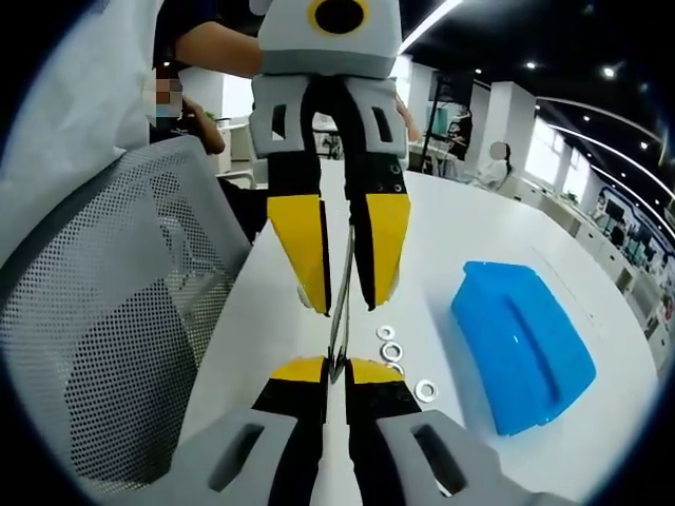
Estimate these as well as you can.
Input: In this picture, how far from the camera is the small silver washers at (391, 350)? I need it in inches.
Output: roughly 6.7 inches
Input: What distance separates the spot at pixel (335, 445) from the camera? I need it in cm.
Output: roughly 10.4 centimeters
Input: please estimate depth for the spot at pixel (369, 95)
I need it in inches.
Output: roughly 3.9 inches
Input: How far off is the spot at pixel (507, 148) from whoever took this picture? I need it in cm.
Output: roughly 150.9 centimeters
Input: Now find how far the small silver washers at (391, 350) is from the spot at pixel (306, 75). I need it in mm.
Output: roughly 204 millimeters
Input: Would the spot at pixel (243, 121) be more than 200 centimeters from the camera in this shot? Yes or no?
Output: yes
